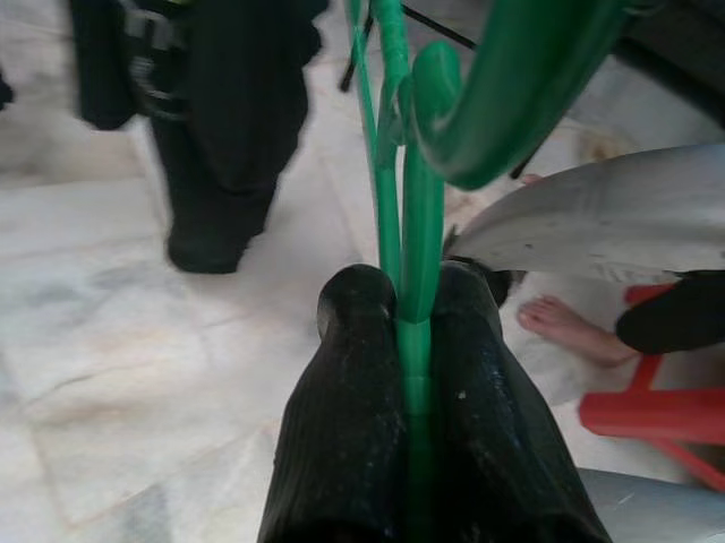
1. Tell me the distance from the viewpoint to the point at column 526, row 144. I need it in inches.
Measured from the camera, the point at column 526, row 144 is 2.9 in away.
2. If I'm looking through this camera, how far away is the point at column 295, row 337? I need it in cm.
In camera coordinates, the point at column 295, row 337 has a depth of 79.8 cm.
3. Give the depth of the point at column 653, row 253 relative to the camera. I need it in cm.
From where the picture was taken, the point at column 653, row 253 is about 32.7 cm away.
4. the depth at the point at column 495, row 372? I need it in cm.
The z-distance from the camera to the point at column 495, row 372 is 6.4 cm.
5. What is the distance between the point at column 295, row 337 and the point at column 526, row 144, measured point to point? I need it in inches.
Taking depth into account, the point at column 295, row 337 and the point at column 526, row 144 are 29.6 in apart.
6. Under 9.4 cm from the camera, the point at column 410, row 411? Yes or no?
yes
